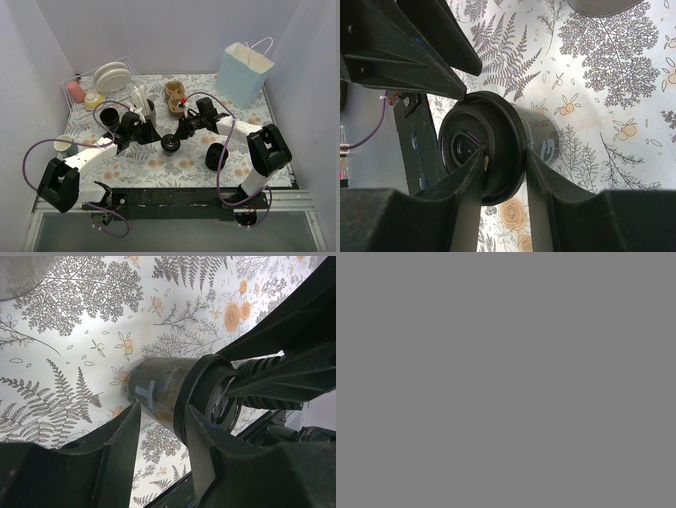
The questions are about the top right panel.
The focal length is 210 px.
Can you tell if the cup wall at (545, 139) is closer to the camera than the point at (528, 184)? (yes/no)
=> no
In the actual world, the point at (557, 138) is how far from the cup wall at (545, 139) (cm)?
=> 4.1
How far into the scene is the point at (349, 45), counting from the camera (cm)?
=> 13.0
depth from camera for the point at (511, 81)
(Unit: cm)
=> 27.0
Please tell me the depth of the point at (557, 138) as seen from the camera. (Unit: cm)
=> 22.1
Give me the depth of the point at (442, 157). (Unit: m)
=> 0.172
